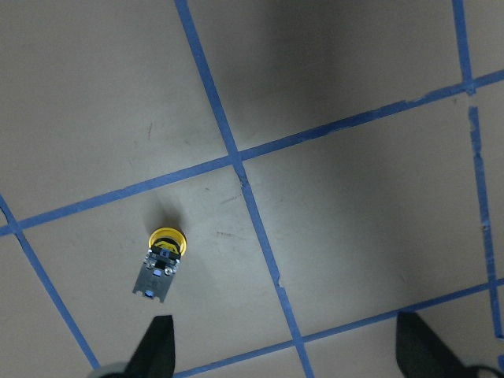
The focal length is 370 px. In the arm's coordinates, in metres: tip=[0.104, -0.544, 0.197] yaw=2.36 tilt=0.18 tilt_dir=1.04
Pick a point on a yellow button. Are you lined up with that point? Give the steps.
Yellow button: at (160, 264)
Where the gripper would land: (258, 189)
Gap right in the picture ≈ -0.096 m
Gap up in the picture ≈ -0.060 m
Picture right, in the arm's axes = (cos(yaw), sin(yaw)) = (cos(2.36), sin(2.36)) = (-0.710, 0.704)
Picture up, in the arm's axes = (-sin(yaw), cos(yaw)) = (-0.704, -0.710)
Move = gap right × picture right + gap up × picture up = -0.096 × (-0.710, 0.704) + (-0.060) × (-0.704, -0.710) = (0.110, -0.025) m
New position = tip + move = (0.104, -0.544) + (0.110, -0.025) = (0.214, -0.569) m
Length of the move = √(0.110² + (-0.025)²) = 0.113 m
Lined up (within 0.02 m)? 0.113 ≥ 0.02, so no
